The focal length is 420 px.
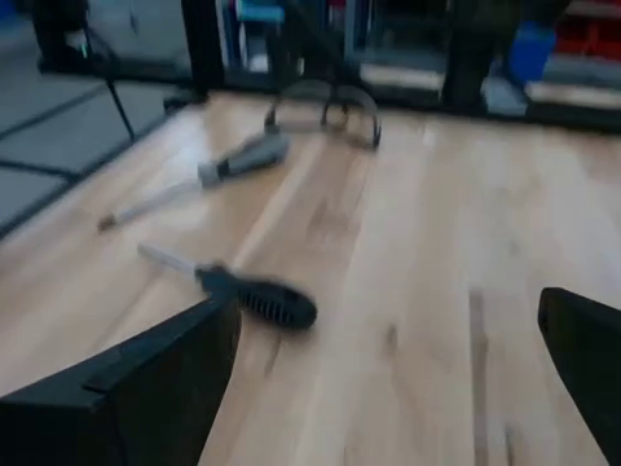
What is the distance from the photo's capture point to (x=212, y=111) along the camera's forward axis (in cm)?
55.6

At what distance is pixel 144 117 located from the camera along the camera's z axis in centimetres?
57.5

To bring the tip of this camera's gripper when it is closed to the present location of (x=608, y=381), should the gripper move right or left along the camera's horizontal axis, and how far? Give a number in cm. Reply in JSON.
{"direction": "right", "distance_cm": 3.7}

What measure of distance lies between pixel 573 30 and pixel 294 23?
119.16 inches

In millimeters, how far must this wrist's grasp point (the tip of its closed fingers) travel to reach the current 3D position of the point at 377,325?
170

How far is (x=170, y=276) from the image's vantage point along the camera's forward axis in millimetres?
313

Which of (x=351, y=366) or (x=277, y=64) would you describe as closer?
(x=351, y=366)

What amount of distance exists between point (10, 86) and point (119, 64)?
2963mm

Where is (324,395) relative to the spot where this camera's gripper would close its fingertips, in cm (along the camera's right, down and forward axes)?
(-1.2, 7.1, 12.4)

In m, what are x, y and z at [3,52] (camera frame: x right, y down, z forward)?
(-2.286, -1.352, 3.319)

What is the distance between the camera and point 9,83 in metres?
3.00

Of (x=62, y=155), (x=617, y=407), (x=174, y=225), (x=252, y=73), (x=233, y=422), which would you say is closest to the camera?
(x=617, y=407)

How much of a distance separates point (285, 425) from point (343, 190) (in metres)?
0.24

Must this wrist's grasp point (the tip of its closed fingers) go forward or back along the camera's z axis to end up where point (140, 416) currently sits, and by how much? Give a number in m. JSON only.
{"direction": "back", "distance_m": 0.040}

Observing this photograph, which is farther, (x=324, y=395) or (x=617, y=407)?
(x=324, y=395)

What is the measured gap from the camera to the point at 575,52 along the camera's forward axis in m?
2.77

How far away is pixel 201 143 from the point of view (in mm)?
486

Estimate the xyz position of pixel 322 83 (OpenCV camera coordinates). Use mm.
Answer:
(19, -216, 601)

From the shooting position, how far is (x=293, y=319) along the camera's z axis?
25.7 cm

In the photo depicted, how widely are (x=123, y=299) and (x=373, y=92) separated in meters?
0.41

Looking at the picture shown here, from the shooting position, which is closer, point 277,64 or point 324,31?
point 324,31

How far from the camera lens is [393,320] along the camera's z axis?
27.3 centimetres

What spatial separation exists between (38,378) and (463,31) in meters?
0.52

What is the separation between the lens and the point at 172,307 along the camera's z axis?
0.29 m

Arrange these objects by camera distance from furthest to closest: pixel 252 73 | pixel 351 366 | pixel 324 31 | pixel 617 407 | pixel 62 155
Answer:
1. pixel 62 155
2. pixel 252 73
3. pixel 324 31
4. pixel 351 366
5. pixel 617 407

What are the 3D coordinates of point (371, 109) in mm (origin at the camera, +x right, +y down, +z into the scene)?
(80, -159, 530)

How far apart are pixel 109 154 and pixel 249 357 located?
314mm
